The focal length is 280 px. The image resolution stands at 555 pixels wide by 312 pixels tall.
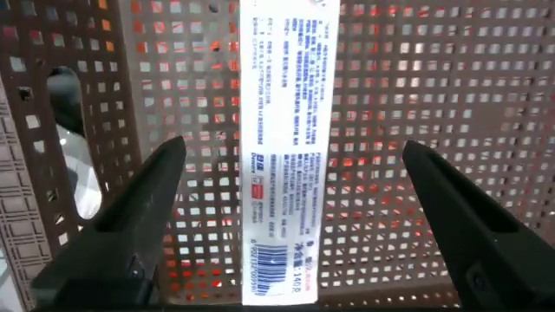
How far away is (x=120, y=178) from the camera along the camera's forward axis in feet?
0.606

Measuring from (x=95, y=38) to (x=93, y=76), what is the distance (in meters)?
0.024

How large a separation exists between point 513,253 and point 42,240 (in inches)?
7.24

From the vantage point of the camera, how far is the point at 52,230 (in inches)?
5.44

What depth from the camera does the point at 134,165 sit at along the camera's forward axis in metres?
0.200

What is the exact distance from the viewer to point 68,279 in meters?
0.060

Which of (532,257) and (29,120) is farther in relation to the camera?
(29,120)

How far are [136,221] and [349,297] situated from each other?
0.745ft

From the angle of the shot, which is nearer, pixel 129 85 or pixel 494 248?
pixel 494 248

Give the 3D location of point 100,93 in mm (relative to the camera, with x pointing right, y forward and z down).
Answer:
(-107, 170, -38)

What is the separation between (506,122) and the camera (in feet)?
0.762

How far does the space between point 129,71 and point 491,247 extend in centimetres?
21.3

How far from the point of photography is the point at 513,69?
8.92 inches

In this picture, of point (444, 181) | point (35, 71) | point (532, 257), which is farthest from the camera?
point (35, 71)

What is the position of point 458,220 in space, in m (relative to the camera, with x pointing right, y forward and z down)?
(0.056, 0.087, 0.020)

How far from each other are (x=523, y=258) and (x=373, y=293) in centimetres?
20.9

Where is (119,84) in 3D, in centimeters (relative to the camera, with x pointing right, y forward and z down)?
(-10.4, 18.5, -4.7)

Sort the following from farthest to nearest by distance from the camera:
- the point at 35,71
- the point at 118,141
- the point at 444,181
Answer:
the point at 118,141 → the point at 35,71 → the point at 444,181

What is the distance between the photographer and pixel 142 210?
8.4cm

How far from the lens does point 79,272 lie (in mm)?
62

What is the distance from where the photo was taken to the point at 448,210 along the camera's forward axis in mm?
92

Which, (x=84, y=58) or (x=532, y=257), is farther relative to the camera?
(x=84, y=58)
